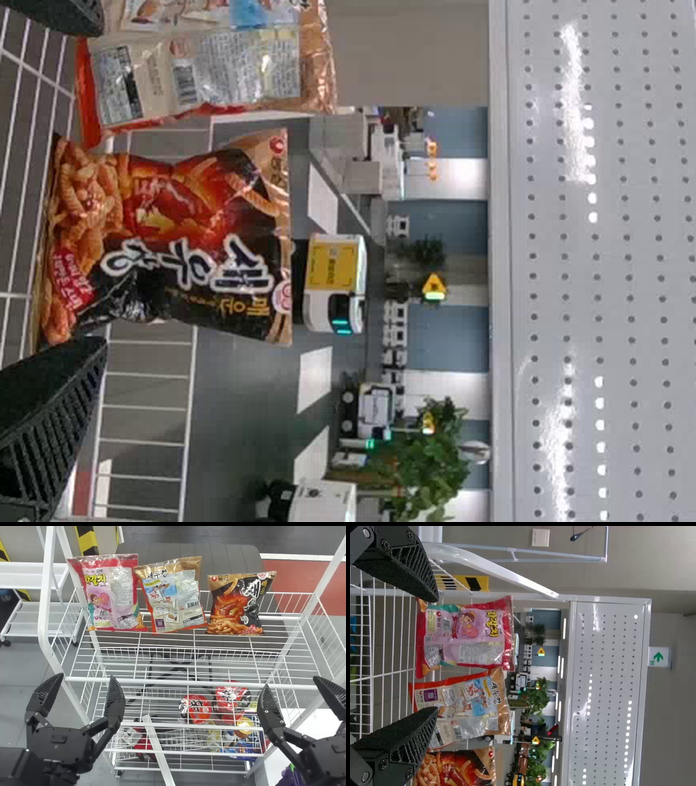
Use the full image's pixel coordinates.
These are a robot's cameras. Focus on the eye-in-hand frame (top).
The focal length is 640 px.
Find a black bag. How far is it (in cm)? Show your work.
Pixel: (176, 238)
Endpoints: (41, 240), (292, 237)
Apparent size = √((292 - 41)² + (240 - 237)²) = 251 px
True size ≈ 18.6 cm
Depth = focal length · true size / apparent size = 640 · 18.6 / 251 = 47.4 cm
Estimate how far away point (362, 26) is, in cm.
179.5
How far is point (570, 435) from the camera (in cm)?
48.6
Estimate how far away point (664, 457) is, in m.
0.479
